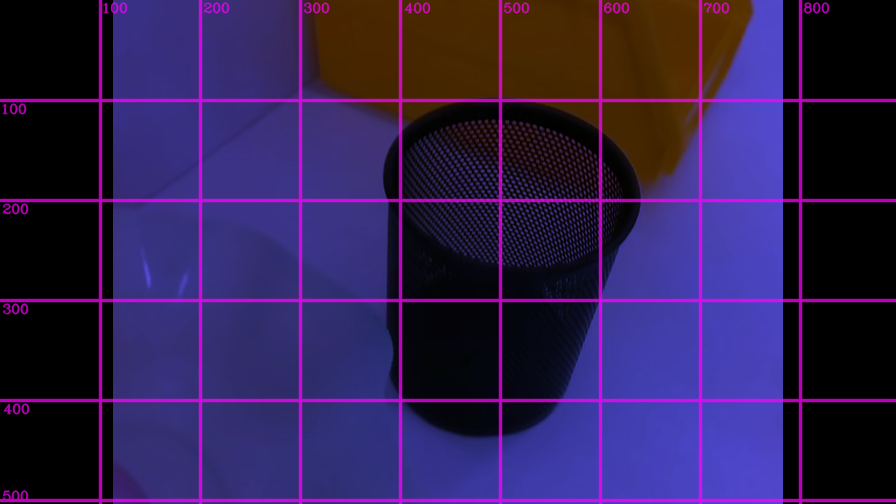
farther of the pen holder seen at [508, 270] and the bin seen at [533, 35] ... the bin
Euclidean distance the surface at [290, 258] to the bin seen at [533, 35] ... 6 in
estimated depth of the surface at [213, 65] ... 14 in
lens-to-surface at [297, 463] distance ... 10 in
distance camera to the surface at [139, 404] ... 11 in
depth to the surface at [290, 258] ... 10 in
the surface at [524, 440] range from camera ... 11 in
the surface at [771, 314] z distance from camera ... 13 in
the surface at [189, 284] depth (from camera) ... 11 in
